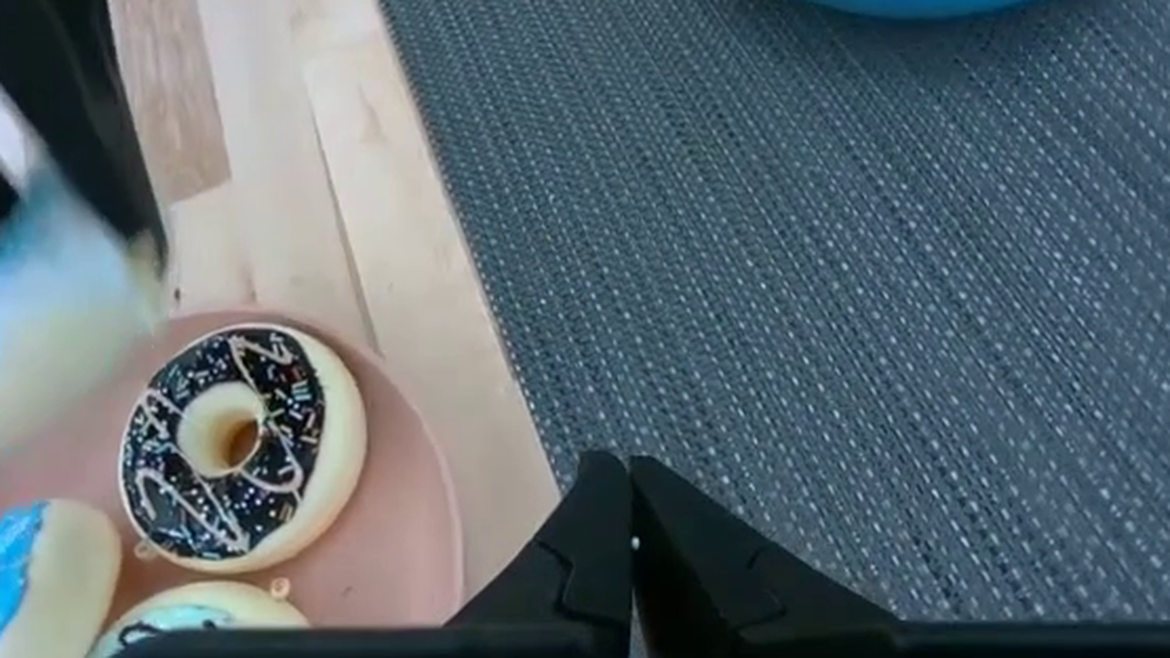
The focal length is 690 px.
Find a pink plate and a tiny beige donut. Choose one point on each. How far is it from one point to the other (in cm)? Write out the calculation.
Pink plate: at (378, 576), depth ≈ 22.3 cm
Tiny beige donut: at (243, 454), depth ≈ 22.2 cm
Gap across the image ≈ 5.9 cm
Depth gap = 22.3 - 22.2 = 0.1 cm
Distance = √(gap across the image² + depth gap²) = √(5.9² + 0.1²) = 5.9 cm
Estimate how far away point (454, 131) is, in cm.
30.1
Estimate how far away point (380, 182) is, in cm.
29.6
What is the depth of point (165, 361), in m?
0.231
